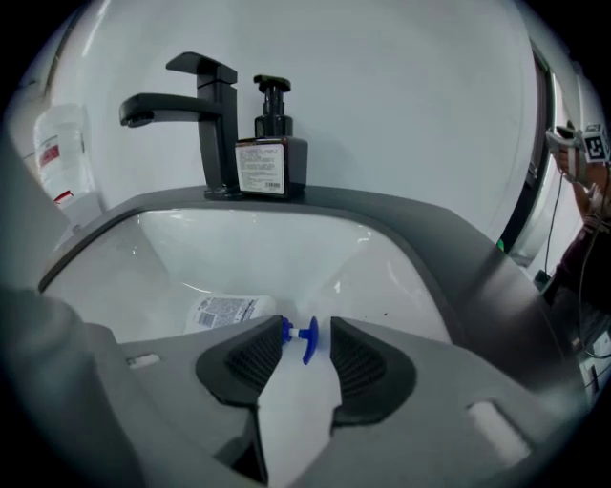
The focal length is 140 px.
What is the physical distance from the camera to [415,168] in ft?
0.641

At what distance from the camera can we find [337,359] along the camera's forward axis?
0.090 metres

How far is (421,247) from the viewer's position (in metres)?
0.099

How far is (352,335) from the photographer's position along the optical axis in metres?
0.075

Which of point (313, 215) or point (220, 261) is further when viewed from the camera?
point (220, 261)

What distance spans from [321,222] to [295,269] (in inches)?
2.42

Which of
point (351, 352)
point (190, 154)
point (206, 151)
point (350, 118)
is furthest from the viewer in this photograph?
point (190, 154)

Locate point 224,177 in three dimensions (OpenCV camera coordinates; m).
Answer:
(-0.112, -0.092, 0.170)

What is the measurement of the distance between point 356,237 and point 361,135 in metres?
0.171

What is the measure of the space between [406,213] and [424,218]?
0.025 metres

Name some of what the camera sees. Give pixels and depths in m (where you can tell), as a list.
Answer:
- faucet [200, 104]
- black pump bottle [272, 152]: 0.125 m

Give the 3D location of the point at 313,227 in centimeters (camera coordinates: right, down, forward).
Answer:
(0.7, -1.9, 15.3)

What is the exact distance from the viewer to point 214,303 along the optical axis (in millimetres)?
154

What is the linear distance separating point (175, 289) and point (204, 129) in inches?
10.25

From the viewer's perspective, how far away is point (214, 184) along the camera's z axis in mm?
174

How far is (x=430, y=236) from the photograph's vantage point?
0.374 feet

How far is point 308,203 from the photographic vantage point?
0.155 metres

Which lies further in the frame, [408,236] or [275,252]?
[275,252]
